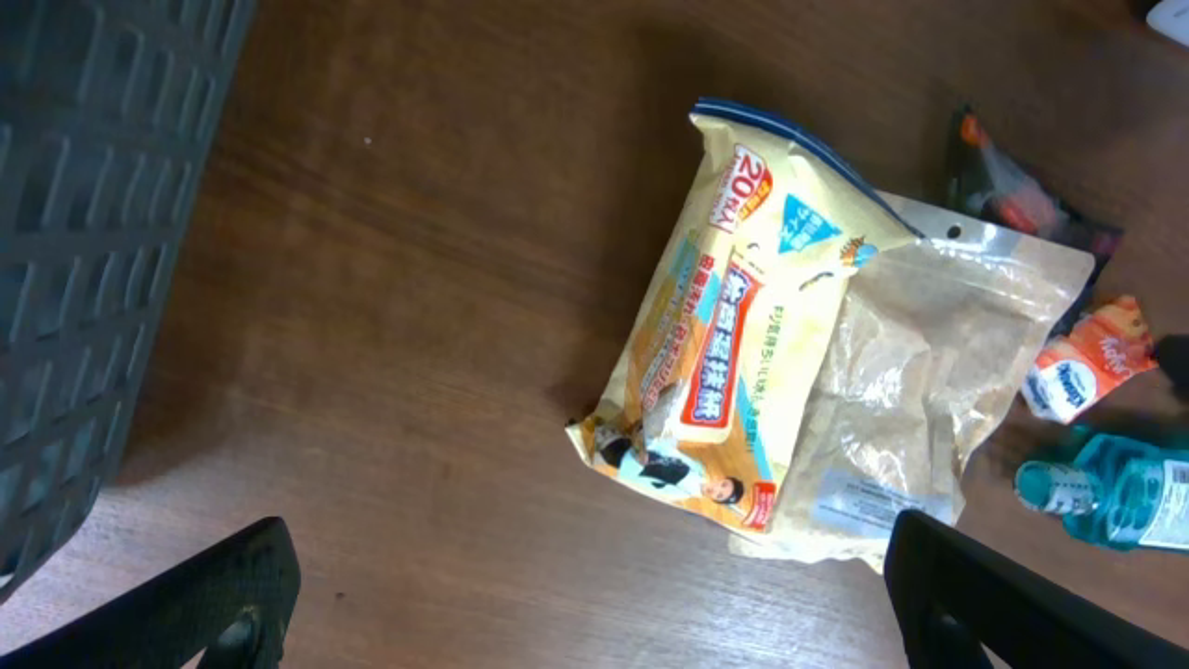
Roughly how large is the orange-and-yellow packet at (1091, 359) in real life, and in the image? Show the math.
True size ≈ 8.0 cm
Endpoints: (1028, 401), (1145, 325)
Size in the image = sqrt((1145 - 1028)^2 + (401 - 325)^2) = 140 px
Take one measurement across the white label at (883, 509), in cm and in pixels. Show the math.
True size ≈ 3.0 cm
Endpoints: (876, 538), (888, 489)
Size in the image = sqrt((888 - 876)^2 + (538 - 489)^2) = 50 px
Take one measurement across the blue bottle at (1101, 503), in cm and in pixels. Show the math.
True size ≈ 6.6 cm
Endpoints: (1100, 545), (1103, 435)
Size in the image = sqrt((1103 - 1100)^2 + (545 - 435)^2) = 110 px
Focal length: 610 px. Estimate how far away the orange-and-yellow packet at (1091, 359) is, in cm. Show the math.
Depth = focal length * true size / size in the image = 610 * 8.0 / 140 = 34.9 cm
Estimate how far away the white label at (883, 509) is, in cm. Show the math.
Depth = focal length * true size / size in the image = 610 * 3.0 / 50 = 36.6 cm
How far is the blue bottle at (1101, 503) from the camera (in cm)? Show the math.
Depth = focal length * true size / size in the image = 610 * 6.6 / 110 = 36.6 cm
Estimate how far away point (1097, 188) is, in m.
0.380
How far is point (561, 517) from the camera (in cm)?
35.5
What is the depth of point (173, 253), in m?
0.290
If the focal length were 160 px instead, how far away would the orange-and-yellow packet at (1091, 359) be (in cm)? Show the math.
Depth = focal length * true size / size in the image = 160 * 8.0 / 140 = 9.1 cm
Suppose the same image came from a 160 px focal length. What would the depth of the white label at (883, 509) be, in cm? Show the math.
Depth = focal length * true size / size in the image = 160 * 3.0 / 50 = 9.6 cm
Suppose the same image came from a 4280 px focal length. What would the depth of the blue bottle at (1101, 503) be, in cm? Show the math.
Depth = focal length * true size / size in the image = 4280 * 6.6 / 110 = 256.8 cm
